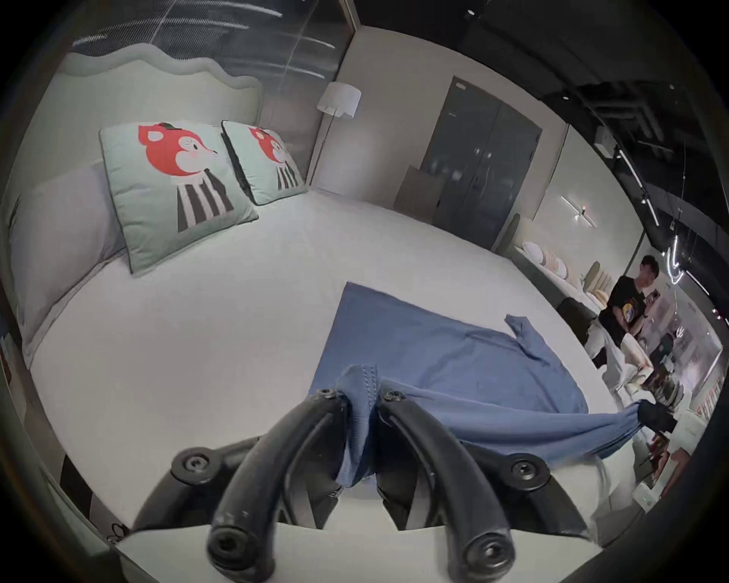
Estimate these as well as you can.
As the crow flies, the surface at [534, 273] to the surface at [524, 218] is 92 cm.
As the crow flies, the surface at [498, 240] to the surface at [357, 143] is 240 cm.
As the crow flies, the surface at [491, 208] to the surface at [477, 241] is 54 cm.
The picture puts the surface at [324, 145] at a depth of 229 cm.
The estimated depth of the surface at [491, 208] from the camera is 255 cm.
